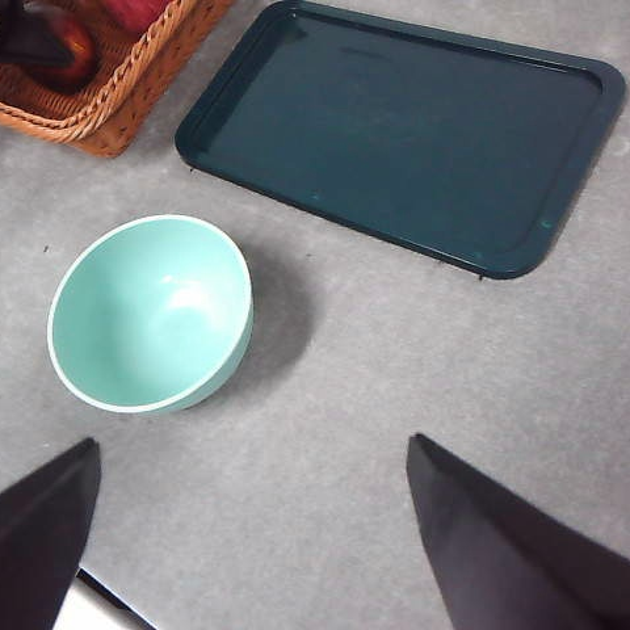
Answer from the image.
Could you work out the full three-part move from my fingertips to the dark green tray at (400,131)? Answer in a sentence.

The fingertips will meet the dark green tray at (400,131) after a gripper-frame move of 98mm right, 42mm up and 308mm forward.

What distance along the pointing axis separates the jaws from the plum at (66,45)? Answer in a sentence.

The axial distance from the jaws to the plum at (66,45) is 392mm.

Relative to my fingertips, how far to the side is the plum at (66,45)? Answer in a sentence.

Laterally, the plum at (66,45) lies away from the gripper tips by 142mm left.

